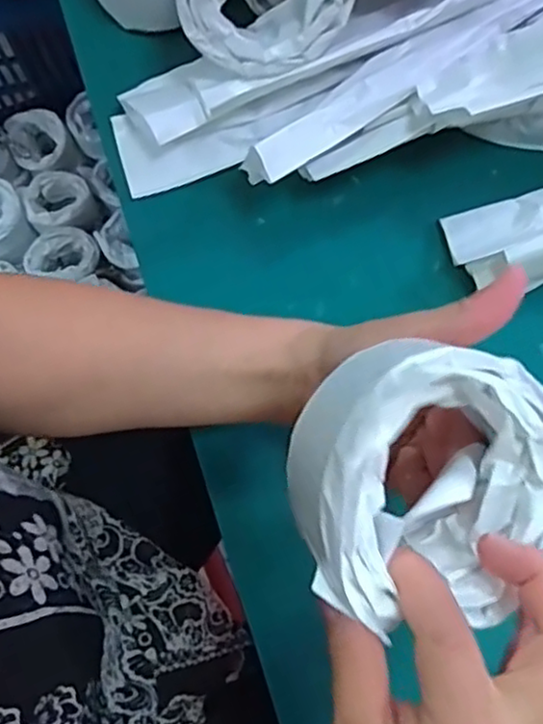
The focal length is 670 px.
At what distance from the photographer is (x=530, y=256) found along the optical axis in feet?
1.316

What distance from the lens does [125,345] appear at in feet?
1.103

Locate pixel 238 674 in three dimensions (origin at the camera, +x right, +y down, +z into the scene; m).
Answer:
(-0.024, 0.227, 0.475)

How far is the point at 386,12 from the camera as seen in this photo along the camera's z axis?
432 mm

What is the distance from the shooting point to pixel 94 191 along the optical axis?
1.013m

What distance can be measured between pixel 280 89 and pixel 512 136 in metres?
0.158

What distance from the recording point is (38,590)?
0.847ft

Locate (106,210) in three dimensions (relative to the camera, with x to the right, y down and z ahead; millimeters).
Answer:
(-248, -224, 1011)

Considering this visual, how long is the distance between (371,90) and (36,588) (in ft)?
1.046

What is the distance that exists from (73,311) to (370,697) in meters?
0.226

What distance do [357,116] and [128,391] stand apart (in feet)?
0.675

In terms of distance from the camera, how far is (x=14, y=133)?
40.95 inches

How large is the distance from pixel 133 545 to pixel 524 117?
38.6 centimetres

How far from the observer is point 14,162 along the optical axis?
40.16 inches

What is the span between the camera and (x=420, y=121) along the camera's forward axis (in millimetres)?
401

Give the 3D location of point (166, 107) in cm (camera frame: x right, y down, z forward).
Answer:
(-6.6, -15.7, 42.1)

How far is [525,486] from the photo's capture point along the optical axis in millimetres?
243
